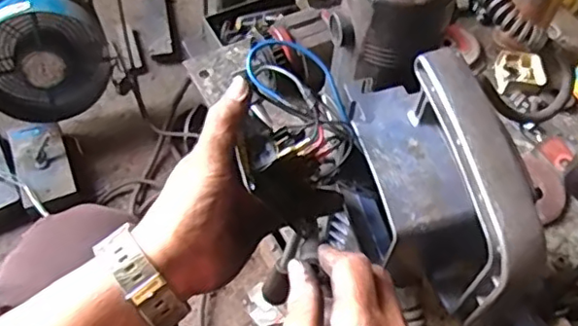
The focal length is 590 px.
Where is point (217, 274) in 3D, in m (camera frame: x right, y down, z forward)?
(-0.048, 0.074, 0.408)

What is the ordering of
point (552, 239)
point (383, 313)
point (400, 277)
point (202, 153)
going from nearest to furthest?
1. point (383, 313)
2. point (202, 153)
3. point (400, 277)
4. point (552, 239)

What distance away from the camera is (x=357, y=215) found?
1.587 feet

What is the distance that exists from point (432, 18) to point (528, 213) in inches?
6.03

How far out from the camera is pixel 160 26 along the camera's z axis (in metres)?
1.160

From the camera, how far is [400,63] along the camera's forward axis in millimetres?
436

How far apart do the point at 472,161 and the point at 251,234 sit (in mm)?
166

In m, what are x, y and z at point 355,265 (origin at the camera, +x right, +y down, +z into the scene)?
(0.039, 0.059, 0.351)

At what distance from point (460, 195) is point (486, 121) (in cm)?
5.9

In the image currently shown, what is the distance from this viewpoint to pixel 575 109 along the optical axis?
757 mm

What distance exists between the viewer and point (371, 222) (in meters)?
0.474

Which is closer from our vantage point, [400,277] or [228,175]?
[228,175]

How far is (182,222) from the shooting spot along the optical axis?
0.377 m

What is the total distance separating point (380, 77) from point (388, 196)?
101mm

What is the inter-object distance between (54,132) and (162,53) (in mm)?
267

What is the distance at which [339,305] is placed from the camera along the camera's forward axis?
1.119ft

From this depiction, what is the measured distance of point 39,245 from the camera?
3.436 ft

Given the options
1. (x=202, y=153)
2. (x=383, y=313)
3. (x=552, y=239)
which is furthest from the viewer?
(x=552, y=239)

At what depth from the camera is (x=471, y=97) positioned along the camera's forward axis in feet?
1.208

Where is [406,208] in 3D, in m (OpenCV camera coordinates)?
(0.078, 0.030, 0.390)

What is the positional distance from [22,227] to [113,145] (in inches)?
7.94

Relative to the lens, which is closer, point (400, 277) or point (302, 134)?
point (302, 134)
